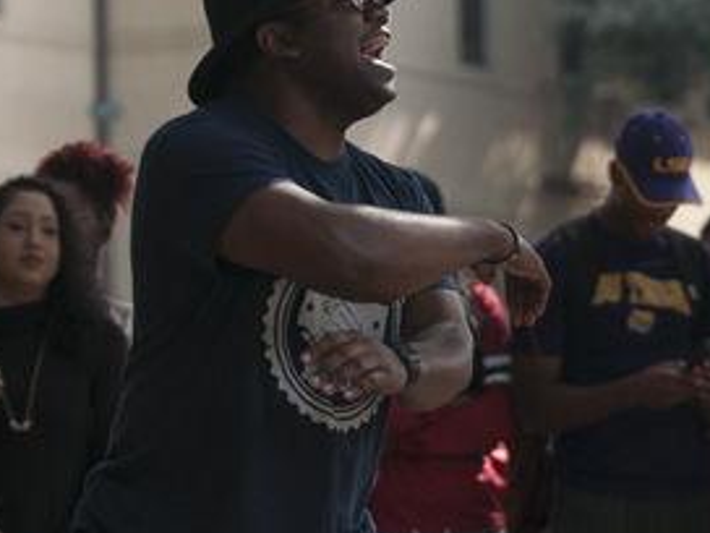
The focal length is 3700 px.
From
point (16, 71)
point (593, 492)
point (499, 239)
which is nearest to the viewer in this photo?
point (499, 239)

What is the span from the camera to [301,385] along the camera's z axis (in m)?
6.66

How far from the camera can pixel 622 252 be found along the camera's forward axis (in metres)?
10.4

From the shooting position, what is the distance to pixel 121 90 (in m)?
29.4

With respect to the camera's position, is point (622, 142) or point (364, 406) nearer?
point (364, 406)

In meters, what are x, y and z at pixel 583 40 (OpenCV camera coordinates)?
(2.12, -2.09, 34.31)

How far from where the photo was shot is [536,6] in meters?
33.8

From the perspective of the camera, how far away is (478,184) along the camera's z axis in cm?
3275

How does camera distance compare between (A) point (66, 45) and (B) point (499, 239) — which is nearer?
(B) point (499, 239)

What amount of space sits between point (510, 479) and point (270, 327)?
4.40m

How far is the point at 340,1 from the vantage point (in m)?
6.82

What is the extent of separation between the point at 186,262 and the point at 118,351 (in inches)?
127

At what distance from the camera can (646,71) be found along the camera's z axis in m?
33.0

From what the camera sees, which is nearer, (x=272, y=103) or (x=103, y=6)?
(x=272, y=103)

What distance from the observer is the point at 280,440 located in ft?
21.9

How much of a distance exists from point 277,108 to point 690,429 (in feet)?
12.3

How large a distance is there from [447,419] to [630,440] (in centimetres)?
58

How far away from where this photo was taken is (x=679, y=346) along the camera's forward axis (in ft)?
34.2

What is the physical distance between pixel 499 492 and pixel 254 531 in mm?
4083

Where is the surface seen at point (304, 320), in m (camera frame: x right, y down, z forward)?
(-0.09, 0.10, 6.70)

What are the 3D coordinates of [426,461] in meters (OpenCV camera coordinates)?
(0.20, 0.55, 10.53)

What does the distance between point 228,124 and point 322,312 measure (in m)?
0.38

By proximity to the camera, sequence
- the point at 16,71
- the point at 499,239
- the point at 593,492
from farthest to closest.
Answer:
the point at 16,71
the point at 593,492
the point at 499,239
